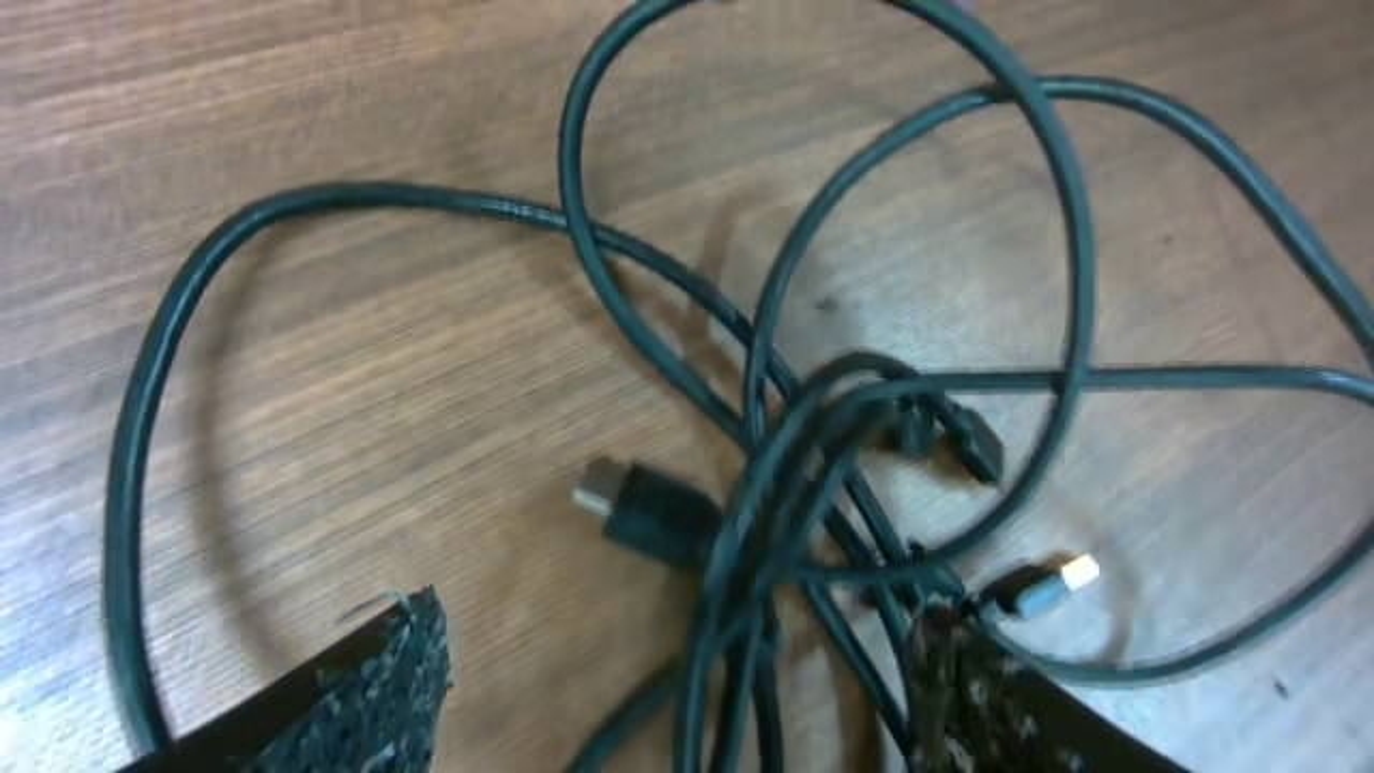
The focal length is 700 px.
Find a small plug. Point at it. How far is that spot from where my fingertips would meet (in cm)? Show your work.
Where the fingertips would meet: pixel (681, 635), depth ≈ 9.5 cm
Small plug: pixel (660, 516), depth ≈ 16.4 cm
Forward = object depth - fingertip depth = 16.4 - 9.5 = 6.9 cm
Right of the fingertips ≈ -0.6 cm
Down from the fingertips ≈ -0.4 cm
Straight-line distance = √(forward² + right² + down²) = √(6.9² + (-0.6)² + (-0.4)²) = 6.9 cm
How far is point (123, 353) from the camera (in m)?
0.145
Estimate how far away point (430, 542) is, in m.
0.158
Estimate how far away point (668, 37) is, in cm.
20.2
